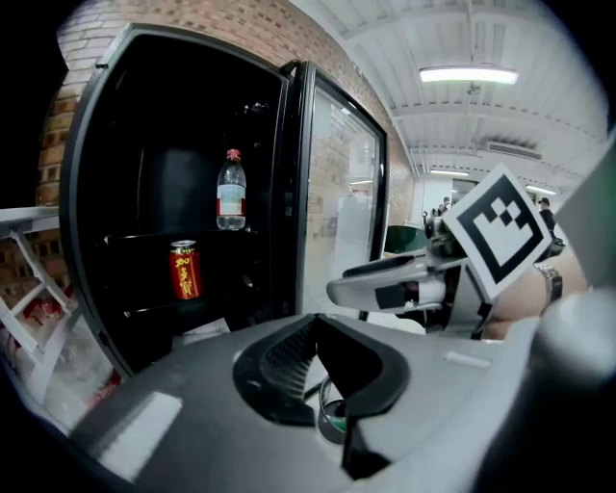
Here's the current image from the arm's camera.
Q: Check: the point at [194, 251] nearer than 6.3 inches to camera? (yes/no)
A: No
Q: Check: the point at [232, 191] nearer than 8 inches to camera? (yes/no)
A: No
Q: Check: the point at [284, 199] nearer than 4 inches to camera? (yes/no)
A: No
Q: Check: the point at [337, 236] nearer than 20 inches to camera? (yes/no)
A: Yes
